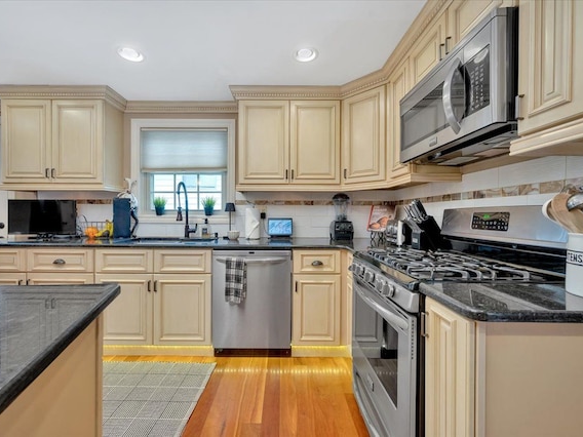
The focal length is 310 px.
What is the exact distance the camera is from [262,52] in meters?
2.19

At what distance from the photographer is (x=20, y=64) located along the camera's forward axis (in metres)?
2.30

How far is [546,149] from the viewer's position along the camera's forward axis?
1090 millimetres

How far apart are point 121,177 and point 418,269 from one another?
2928 mm

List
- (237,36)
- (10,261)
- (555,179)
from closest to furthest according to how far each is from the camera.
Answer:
(555,179) < (237,36) < (10,261)

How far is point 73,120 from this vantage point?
272 centimetres

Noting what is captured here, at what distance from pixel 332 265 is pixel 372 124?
1.20 metres

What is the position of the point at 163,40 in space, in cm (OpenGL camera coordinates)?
(-85, 118, -203)

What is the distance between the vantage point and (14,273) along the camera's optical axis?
2.40 metres

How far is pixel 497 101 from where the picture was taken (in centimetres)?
114

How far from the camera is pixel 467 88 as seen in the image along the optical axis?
1297mm

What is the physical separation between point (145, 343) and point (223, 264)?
897mm

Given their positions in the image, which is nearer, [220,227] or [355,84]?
[355,84]

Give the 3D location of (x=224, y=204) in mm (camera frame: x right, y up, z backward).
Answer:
(-695, 142, -3168)

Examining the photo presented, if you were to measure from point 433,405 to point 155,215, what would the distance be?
9.34 ft

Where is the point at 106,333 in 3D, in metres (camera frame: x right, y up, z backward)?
(-1.48, -0.92, -2.41)

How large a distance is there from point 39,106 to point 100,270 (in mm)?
1617

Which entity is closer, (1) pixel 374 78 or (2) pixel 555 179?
(2) pixel 555 179

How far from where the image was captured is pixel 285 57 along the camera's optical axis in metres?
2.26

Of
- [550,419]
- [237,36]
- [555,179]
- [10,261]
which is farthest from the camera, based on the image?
[10,261]

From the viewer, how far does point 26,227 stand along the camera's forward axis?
280cm

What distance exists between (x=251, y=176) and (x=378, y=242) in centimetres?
121

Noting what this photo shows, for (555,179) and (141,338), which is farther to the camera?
(141,338)
